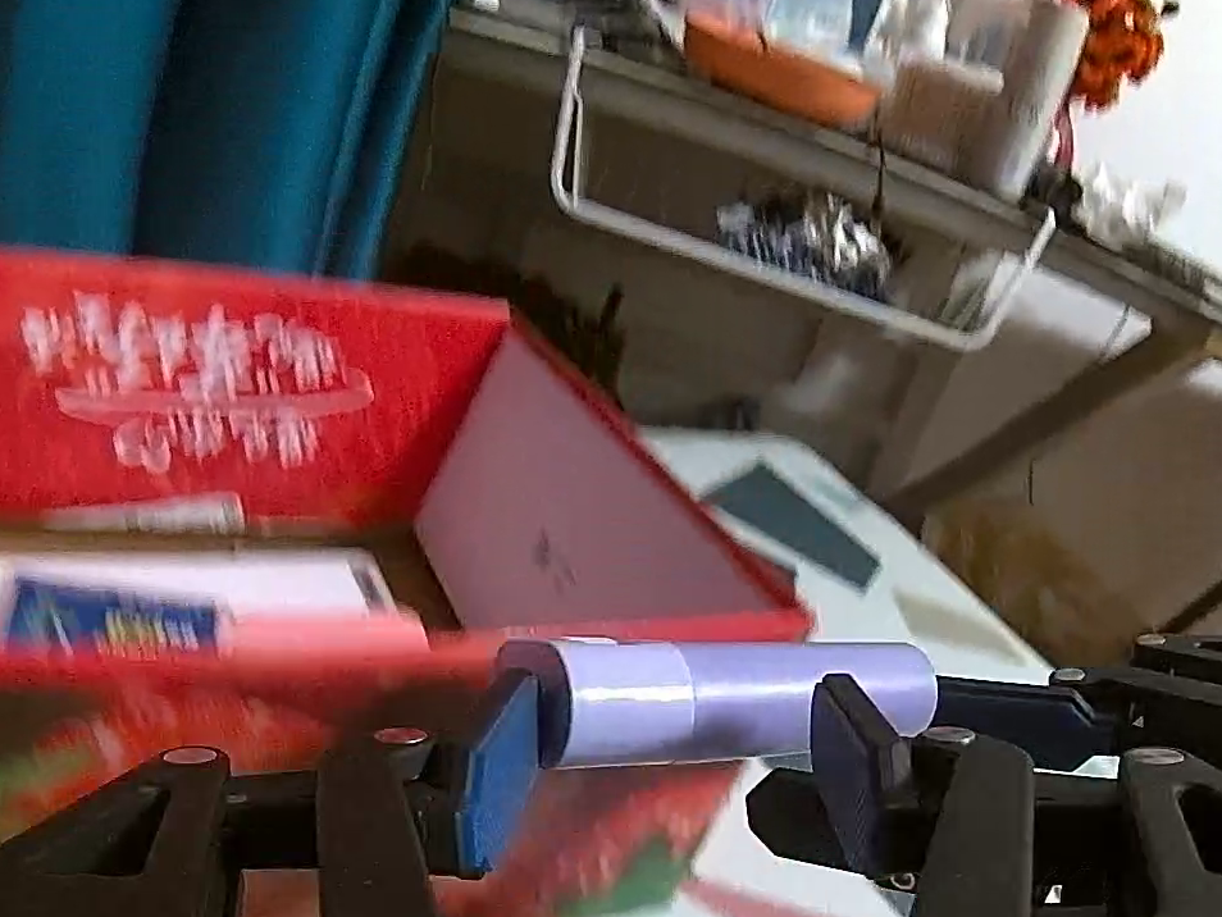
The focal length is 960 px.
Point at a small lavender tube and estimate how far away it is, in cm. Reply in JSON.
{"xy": [616, 702], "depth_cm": 14.8}
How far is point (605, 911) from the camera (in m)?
0.287
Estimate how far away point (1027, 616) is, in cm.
117.8
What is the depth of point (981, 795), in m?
0.088
